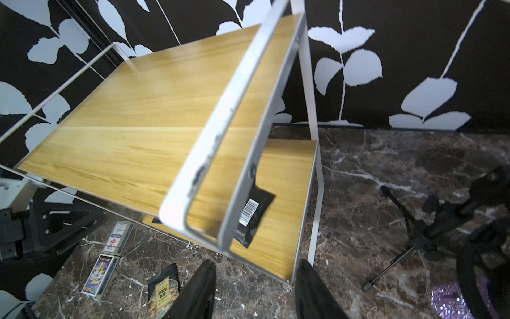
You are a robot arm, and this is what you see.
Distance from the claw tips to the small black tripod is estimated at 23.8 cm.
